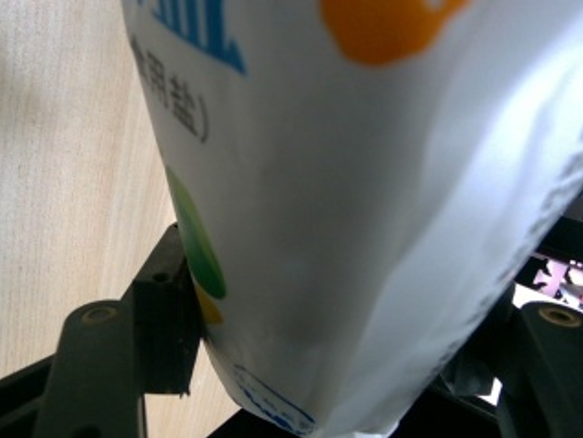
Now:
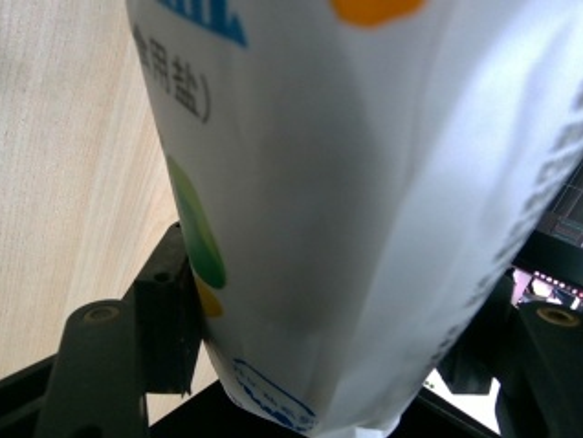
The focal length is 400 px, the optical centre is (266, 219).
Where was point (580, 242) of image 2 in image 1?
out of view
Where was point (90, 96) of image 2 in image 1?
[100, 121]
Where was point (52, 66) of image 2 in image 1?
[60, 95]
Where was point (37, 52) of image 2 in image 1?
[44, 82]
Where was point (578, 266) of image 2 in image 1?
out of view
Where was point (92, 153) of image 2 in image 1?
[106, 178]
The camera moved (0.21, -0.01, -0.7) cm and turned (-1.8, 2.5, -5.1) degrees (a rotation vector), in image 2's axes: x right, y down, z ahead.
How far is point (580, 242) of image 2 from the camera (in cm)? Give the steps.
Same point in image 1: out of view, so can't triangulate
Depth ≈ 82.7 cm
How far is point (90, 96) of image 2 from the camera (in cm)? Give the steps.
Same point in image 1: (100, 121)
Lens distortion: small
Without the rotation = (100, 121) rotated by (1.8, -2.5, 5.1) degrees = (88, 90)
Parallax in y = 90 - 96 = -6 px, too small to triangulate
Depth ≈ 17.6 cm
